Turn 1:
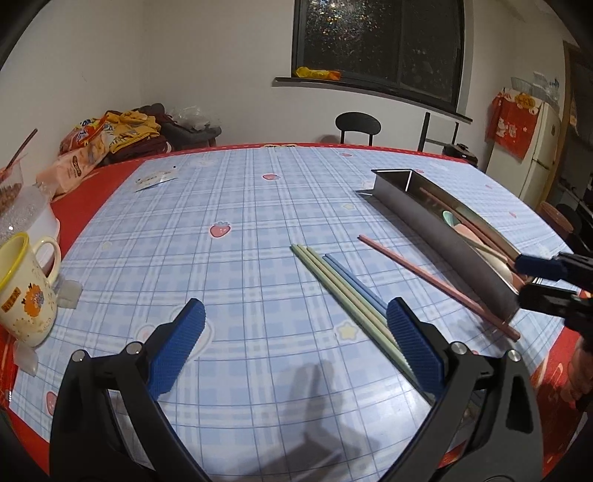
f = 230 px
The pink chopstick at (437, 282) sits 20 cm from the camera.
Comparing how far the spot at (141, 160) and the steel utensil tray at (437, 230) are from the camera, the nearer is the steel utensil tray at (437, 230).
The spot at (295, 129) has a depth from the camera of 120 cm.
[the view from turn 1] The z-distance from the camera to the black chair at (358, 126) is 107 cm.
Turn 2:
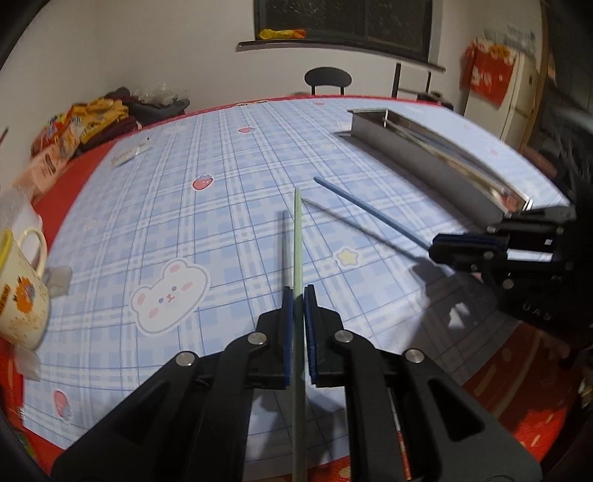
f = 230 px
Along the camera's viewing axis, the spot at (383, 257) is 17 cm out.
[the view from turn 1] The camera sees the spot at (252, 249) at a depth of 23 cm.
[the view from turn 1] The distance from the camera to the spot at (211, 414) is 10 cm.
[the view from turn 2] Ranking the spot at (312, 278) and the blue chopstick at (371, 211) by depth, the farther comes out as the blue chopstick at (371, 211).
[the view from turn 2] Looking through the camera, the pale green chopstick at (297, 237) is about 16 cm away.
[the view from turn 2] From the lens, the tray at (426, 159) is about 22 cm away.
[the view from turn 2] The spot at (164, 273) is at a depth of 15 cm.
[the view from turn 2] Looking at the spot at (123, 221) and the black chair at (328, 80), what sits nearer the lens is the spot at (123, 221).
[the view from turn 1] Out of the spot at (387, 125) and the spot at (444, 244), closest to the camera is the spot at (444, 244).
